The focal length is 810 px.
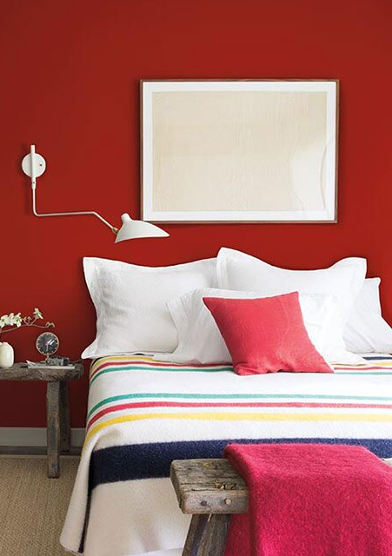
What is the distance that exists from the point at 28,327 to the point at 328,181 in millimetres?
1785

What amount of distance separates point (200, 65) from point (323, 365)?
1.80 metres

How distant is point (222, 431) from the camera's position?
2.50 metres

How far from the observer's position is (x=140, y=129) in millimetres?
4277

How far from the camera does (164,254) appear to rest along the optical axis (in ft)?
14.3

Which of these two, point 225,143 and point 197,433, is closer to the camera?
point 197,433

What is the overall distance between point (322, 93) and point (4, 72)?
1.68m

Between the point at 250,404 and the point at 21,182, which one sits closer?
the point at 250,404

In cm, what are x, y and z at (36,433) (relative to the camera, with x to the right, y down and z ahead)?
(-86, 84, 436)

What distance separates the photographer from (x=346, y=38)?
170 inches

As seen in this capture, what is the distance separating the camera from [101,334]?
411 centimetres

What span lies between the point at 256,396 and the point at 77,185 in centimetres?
190

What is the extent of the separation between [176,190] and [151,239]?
29cm

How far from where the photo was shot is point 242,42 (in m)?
4.30

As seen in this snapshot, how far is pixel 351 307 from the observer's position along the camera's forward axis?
4164 millimetres

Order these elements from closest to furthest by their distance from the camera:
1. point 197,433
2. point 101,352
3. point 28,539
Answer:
point 197,433 → point 28,539 → point 101,352

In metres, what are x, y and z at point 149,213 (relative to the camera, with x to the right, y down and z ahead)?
(-0.25, -0.34, 4.30)

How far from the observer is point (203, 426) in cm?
251

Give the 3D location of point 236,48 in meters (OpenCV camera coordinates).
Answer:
(0.22, -1.22, 4.30)

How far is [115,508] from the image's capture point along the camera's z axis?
7.75ft

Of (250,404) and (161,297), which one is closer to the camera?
(250,404)

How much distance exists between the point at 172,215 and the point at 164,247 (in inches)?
6.9

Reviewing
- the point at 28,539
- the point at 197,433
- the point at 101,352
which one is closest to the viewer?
the point at 197,433
